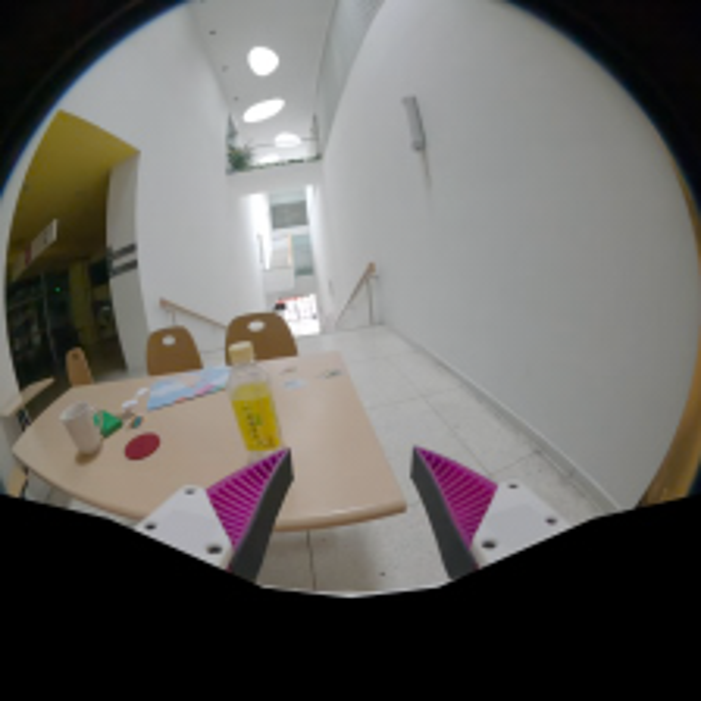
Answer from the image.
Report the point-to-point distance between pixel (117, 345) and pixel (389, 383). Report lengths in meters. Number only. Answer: 5.37
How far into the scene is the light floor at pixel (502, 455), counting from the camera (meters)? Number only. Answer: 1.20
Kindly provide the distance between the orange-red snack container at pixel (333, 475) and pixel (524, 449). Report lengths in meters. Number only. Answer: Can't see any orange-red snack container
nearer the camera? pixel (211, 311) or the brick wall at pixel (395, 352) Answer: Brick wall not found
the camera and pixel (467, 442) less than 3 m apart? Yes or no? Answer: Yes
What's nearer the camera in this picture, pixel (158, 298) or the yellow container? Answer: yellow container
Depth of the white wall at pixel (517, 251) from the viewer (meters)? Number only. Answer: 1.18
